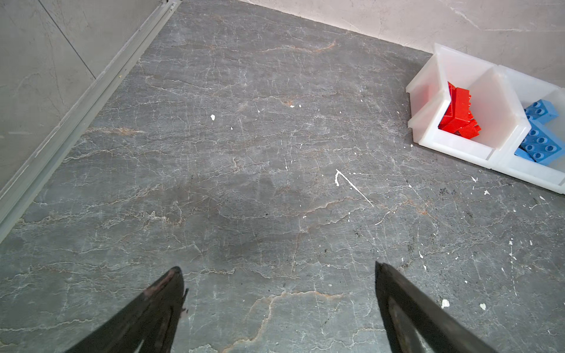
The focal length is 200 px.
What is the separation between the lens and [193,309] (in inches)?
7.71

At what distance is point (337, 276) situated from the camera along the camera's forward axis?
22.9 centimetres

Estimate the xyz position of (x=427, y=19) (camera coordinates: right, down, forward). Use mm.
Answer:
(346, -329, 467)

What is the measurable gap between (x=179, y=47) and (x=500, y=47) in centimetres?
74.9

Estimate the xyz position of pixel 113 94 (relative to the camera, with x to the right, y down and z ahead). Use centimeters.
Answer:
(-25.0, -10.1, 29.1)

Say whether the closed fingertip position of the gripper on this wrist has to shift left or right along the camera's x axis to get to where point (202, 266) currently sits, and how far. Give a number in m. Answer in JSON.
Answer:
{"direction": "left", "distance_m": 0.085}

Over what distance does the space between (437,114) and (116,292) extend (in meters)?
0.443

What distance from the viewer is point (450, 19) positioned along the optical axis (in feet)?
1.514

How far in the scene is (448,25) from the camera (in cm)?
47.0

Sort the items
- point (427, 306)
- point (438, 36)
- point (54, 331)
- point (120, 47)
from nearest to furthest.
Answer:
point (427, 306), point (54, 331), point (120, 47), point (438, 36)

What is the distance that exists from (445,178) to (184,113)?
424 mm

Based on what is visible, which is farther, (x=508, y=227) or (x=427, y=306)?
(x=508, y=227)

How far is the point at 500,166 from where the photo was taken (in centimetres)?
30.4

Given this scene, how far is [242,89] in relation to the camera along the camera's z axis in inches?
13.25

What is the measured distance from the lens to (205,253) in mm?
220

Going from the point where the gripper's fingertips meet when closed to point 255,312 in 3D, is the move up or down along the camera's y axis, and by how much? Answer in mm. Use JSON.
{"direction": "down", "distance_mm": 88}

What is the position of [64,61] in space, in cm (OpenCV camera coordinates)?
(-33.2, -15.1, 29.9)

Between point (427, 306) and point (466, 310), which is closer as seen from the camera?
point (427, 306)

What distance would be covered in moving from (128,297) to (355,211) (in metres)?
0.270

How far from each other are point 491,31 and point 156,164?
0.757 metres

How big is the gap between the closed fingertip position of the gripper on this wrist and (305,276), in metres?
0.148

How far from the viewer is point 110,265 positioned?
201 millimetres

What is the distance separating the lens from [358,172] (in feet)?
0.976

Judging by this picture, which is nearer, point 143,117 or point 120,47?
point 143,117

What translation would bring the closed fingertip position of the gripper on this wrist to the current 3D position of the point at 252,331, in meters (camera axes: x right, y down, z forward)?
(-0.029, 0.101, 0.101)

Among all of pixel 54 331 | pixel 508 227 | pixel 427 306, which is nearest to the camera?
pixel 427 306

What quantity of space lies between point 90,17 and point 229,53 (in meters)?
0.226
